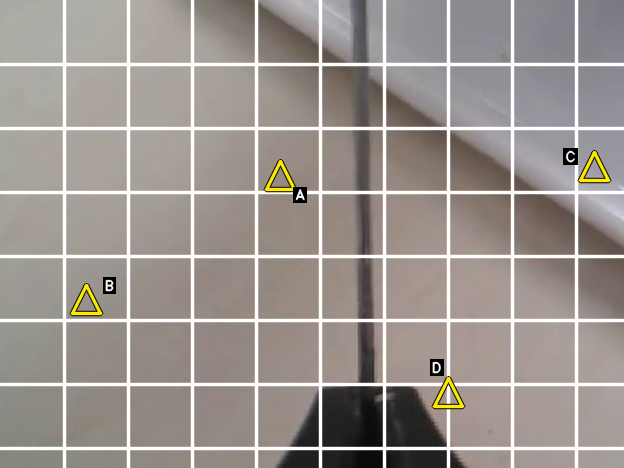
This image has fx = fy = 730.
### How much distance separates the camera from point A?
The depth is 9.0 in.

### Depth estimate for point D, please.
7.7 in, roughly.

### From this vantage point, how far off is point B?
Around 8.7 in.

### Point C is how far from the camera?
I'd estimate 8.5 in.

